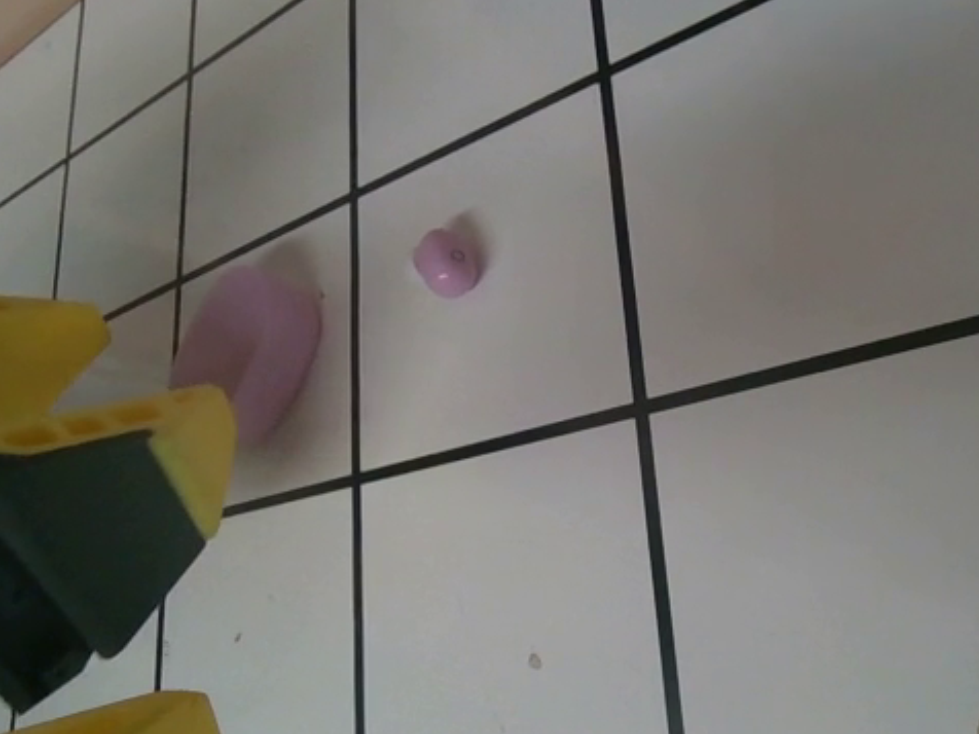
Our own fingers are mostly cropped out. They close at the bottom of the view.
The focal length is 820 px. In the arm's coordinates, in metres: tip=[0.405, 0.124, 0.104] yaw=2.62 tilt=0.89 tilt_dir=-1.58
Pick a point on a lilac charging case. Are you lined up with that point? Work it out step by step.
Lilac charging case: pixel (247, 344)
Spot straight below the gripper: (827, 696)
Error right in the image ≈ -0.190 m
Error up in the image ≈ 0.118 m
Image right, in the arm's axes = (cos(yaw), sin(yaw)) = (cos(2.62), sin(2.62)) = (-0.867, 0.498)
Image up, in the arm's axes = (-sin(yaw), cos(yaw)) = (-0.498, -0.867)
Move = error right · image right + error up · image up = -0.190 · (-0.867, 0.498) + 0.118 · (-0.498, -0.867) = (0.106, -0.197) m
Target = tip + move = (0.405, 0.124) + (0.106, -0.197) = (0.511, -0.073) m
Length of the move = √(0.106² + (-0.197)²) = 0.224 m
Lined up (within 0.02 m)? 0.224 ≥ 0.02, so no
